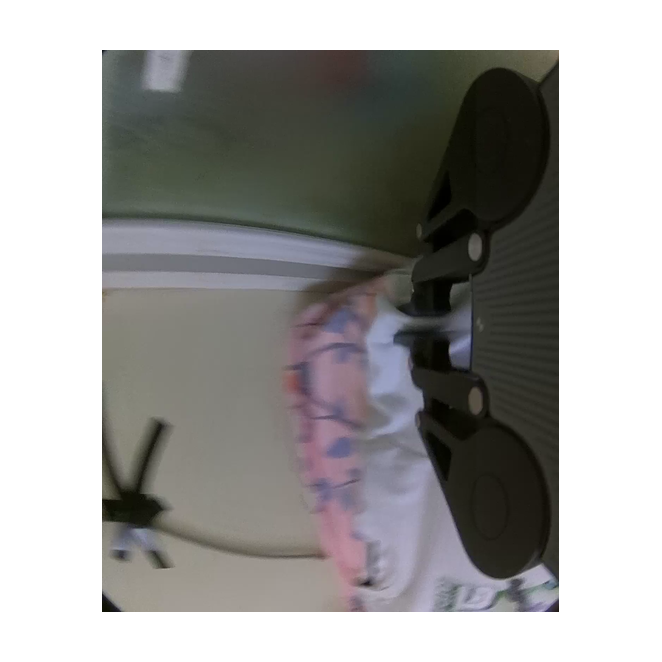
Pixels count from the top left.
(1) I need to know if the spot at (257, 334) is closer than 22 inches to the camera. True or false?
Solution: True.
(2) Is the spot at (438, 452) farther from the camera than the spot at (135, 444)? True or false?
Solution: False.
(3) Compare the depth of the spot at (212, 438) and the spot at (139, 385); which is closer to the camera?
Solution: The spot at (139, 385).
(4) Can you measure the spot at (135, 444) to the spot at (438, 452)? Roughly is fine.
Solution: 12 inches.
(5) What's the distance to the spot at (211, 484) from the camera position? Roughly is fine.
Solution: 10 inches.
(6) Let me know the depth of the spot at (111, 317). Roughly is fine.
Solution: 9 inches.
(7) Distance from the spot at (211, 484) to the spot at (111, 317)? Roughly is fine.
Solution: 9 inches.
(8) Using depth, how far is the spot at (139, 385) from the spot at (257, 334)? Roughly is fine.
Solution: 7 inches.
